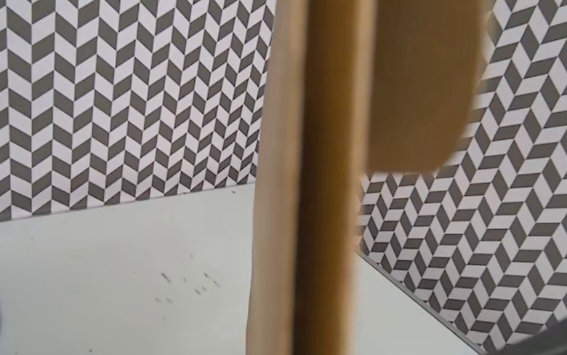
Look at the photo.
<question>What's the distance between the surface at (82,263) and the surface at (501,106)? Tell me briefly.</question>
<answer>Approximately 55.5 cm.</answer>
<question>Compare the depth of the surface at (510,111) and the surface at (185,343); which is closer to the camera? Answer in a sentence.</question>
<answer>The surface at (185,343) is nearer the lens.</answer>
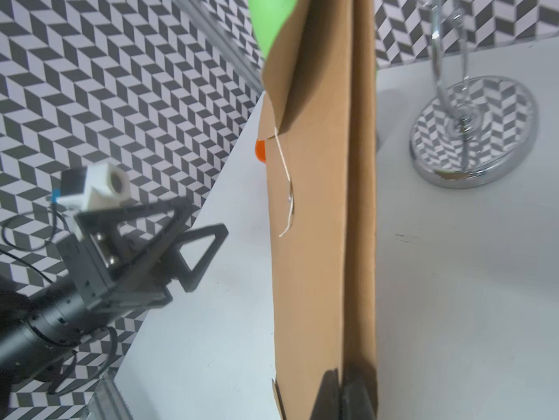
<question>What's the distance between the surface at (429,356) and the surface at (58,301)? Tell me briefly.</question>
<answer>Approximately 33.4 cm.</answer>
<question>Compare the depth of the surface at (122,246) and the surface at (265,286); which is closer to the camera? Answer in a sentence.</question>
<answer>The surface at (122,246) is nearer the lens.</answer>
